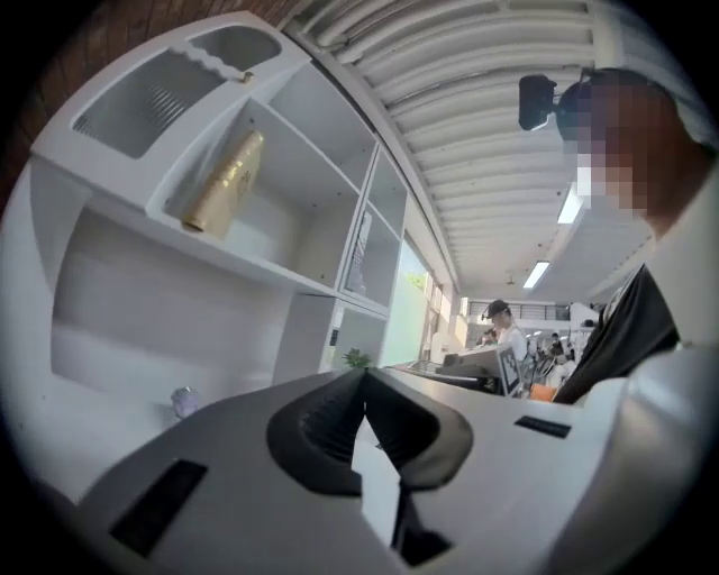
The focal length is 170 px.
### Can you tell how far the spot at pixel 290,368 is from the camera (feet)? Just the number.
1.5

### What's the depth of the book at pixel 224,182 in this frame (feet)? Just the number.
0.7

### Can you tell how far the spot at pixel 449,193 is from the camera (feet)? Just the number.
6.0

### Estimate depth: the spot at pixel 418,408. Give it in feet. Just the number.
0.2

### Is the gap between the camera and the spot at pixel 444,228 smaller than 20 ft? Answer yes or no.
Yes

### I'd like the distance from the camera to the spot at pixel 415,230. Give it in feet. Just the number.
7.7

### How far into the scene is the spot at pixel 488,172, counting from the camera (feet)? Just the number.
4.4

